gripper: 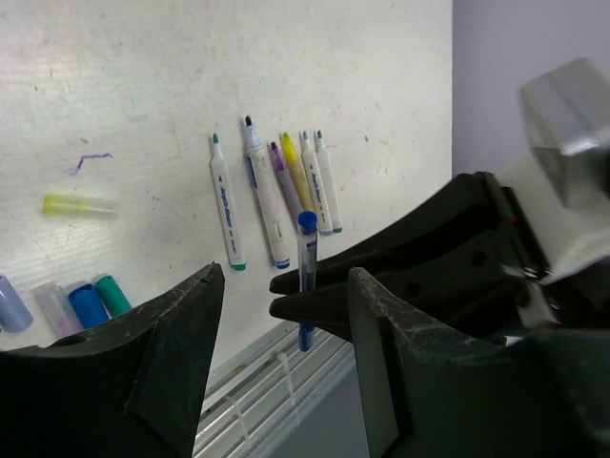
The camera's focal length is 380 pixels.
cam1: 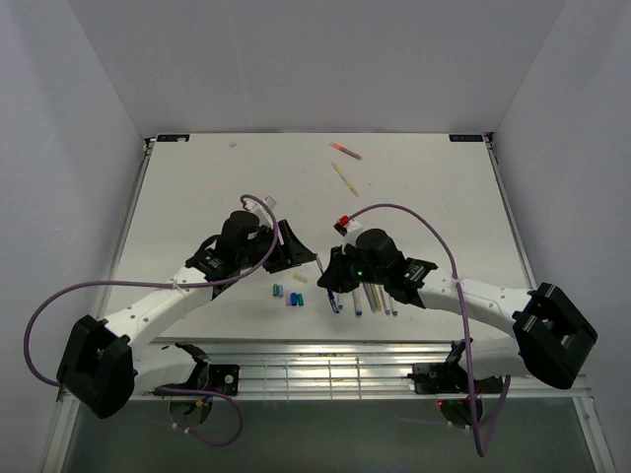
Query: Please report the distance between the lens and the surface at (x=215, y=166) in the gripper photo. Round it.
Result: The surface at (x=215, y=166) in the gripper photo sits about 29 cm away.
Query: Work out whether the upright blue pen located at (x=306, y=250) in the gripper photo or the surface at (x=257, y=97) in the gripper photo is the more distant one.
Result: The surface at (x=257, y=97) in the gripper photo is farther.
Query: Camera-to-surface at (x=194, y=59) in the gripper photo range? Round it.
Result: 26 cm.
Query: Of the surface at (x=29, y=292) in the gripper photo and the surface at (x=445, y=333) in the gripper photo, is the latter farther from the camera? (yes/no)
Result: no
